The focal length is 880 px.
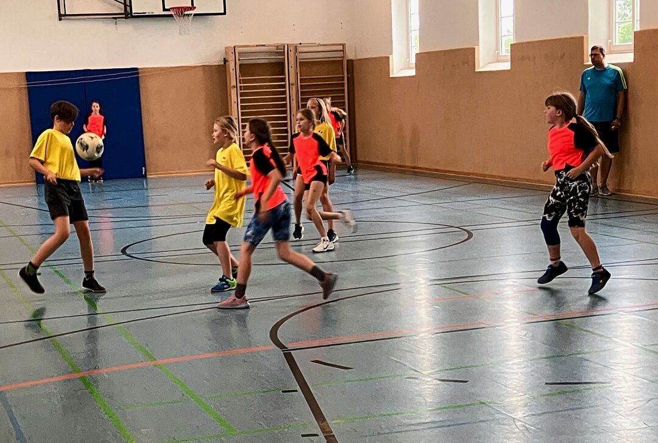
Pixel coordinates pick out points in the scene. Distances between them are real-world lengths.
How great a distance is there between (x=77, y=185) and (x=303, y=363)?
10.1 ft

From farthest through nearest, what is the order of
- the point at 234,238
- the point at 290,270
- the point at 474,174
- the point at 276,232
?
the point at 474,174 → the point at 234,238 → the point at 290,270 → the point at 276,232

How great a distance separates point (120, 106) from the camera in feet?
60.8

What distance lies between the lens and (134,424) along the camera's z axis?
405 centimetres

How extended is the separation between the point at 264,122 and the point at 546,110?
6.84 ft

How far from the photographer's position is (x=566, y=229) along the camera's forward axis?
372 inches

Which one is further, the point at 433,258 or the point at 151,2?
the point at 151,2

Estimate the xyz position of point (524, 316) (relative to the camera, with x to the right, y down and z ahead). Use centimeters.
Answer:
(129, 63, 579)

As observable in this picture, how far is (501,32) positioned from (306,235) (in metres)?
7.18

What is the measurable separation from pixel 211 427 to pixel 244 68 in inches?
624

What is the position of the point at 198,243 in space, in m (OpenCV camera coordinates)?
(-1.41, 0.23, 9.51)

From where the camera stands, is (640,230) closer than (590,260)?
No

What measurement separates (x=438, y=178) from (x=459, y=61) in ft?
7.05

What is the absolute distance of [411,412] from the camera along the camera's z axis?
406 centimetres

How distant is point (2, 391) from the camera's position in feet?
15.2

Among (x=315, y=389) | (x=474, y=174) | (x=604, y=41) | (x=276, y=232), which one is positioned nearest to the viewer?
(x=315, y=389)

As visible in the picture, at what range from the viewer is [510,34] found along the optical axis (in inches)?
598

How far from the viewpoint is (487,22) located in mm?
15250

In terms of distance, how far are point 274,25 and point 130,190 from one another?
5646 mm

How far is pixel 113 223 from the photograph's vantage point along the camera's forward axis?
11.4 metres

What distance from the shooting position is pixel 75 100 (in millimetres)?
18141

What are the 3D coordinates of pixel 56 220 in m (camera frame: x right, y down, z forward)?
(-2.15, -0.01, 6.94)

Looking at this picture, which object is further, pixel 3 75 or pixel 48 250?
pixel 3 75
